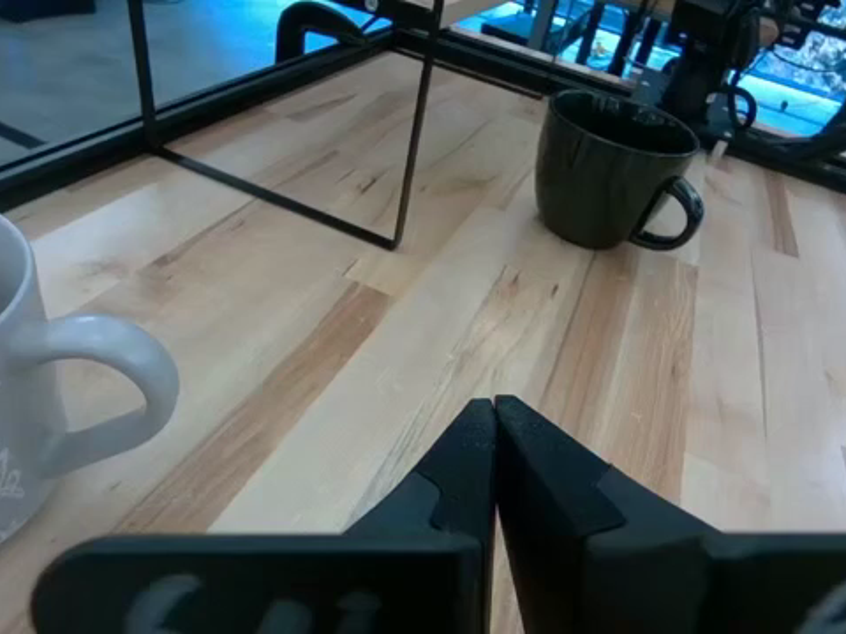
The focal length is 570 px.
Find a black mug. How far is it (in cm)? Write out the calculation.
Pixel: (617, 148)
Edges: (536, 167), (682, 171)
Apparent size = sqrt((682 - 536)^2 + (171 - 167)^2) = 146 px
Real size ≈ 10.0 cm
Depth = focal length * real size / apparent size = 570 * 10.0 / 146 = 39.0 cm
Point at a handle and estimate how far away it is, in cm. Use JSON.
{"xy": [97, 337], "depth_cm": 16.3}
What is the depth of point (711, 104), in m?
0.666
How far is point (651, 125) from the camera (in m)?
0.439
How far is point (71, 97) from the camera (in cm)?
233.9
